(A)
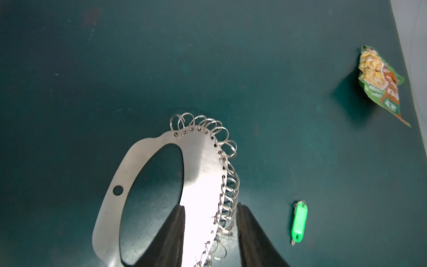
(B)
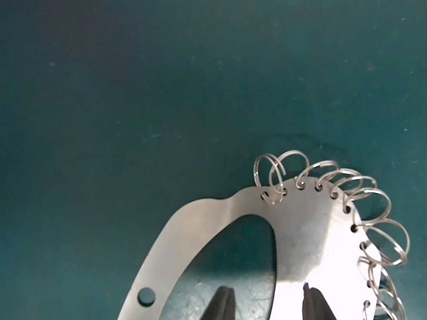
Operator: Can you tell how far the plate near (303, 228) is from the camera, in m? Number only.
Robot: 0.127
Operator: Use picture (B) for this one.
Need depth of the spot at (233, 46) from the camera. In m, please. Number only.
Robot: 0.135
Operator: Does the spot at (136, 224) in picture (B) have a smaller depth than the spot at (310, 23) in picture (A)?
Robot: Yes.
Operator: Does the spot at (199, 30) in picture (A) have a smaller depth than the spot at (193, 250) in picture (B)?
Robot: No.
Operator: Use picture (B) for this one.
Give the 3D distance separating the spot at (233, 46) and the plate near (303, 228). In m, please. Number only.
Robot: 0.095
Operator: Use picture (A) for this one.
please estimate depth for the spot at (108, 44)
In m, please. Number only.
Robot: 0.156
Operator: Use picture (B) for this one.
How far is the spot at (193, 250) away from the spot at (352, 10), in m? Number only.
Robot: 0.144
